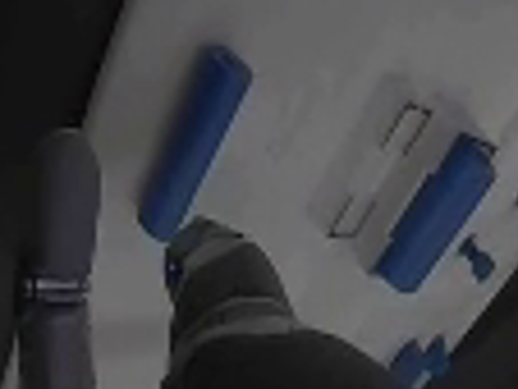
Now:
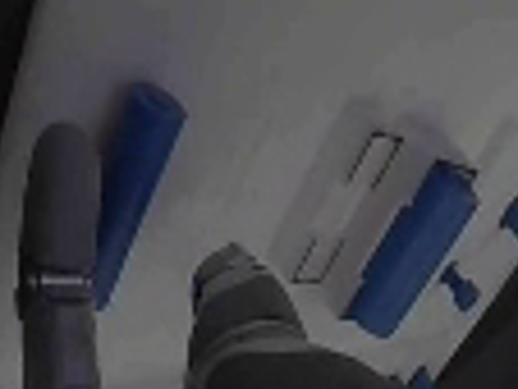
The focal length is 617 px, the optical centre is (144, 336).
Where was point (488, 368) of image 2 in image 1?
[505, 345]
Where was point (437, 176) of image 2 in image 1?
[461, 149]
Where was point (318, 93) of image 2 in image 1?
[360, 66]
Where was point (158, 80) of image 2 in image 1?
[231, 44]
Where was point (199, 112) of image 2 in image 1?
[263, 74]
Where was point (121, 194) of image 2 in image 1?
[197, 137]
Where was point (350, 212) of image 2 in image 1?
[384, 175]
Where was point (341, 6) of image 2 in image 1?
out of view
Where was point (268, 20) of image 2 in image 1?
out of view
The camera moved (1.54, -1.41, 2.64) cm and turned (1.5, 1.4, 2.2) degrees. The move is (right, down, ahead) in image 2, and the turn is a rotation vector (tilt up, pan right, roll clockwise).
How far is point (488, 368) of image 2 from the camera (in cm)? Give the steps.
In image 1: (505, 345)
Lens distortion: too large to triangulate
Estimated depth ≈ 54.5 cm
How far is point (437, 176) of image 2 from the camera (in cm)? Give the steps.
In image 1: (461, 149)
Lens distortion: too large to triangulate
Estimated depth ≈ 21.1 cm
